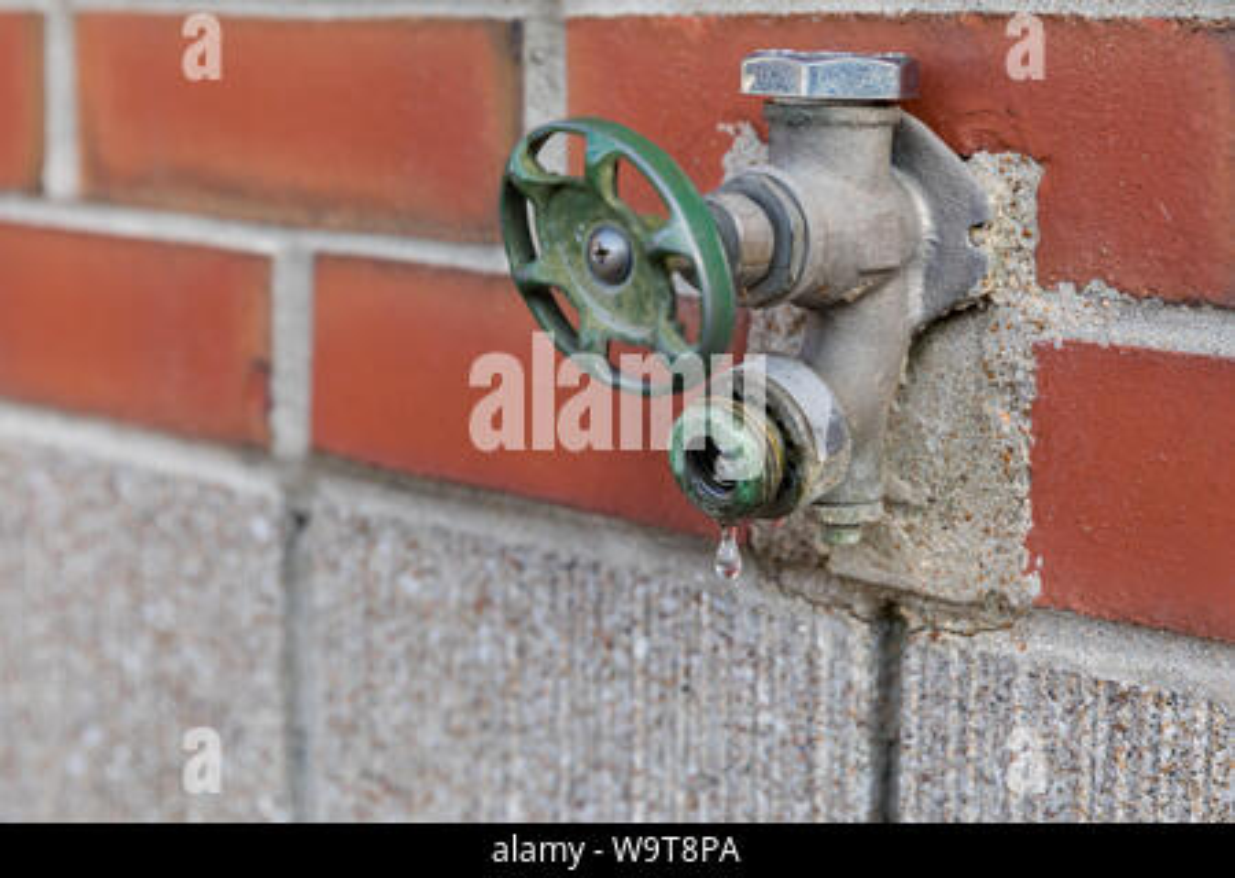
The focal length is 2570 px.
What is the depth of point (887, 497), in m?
0.700
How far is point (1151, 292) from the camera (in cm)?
64.4
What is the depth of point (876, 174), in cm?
66.0
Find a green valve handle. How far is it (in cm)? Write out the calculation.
Position in the image: (616, 256)
Edges: (531, 133), (701, 377)
Size in the image = sqrt((701 - 531)^2 + (377 - 133)^2) = 297 px
Real size ≈ 7.0 cm
Distance from the camera = focal length * real size / size in the image = 2570 * 7.0 / 297 = 60.6 cm
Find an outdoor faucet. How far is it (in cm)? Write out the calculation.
Position in the image: (761, 248)
Edges: (585, 363), (975, 182)
Size in the image = sqrt((975 - 585)^2 + (363 - 182)^2) = 430 px
Real size ≈ 10.9 cm
Distance from the camera = focal length * real size / size in the image = 2570 * 10.9 / 430 = 65.1 cm
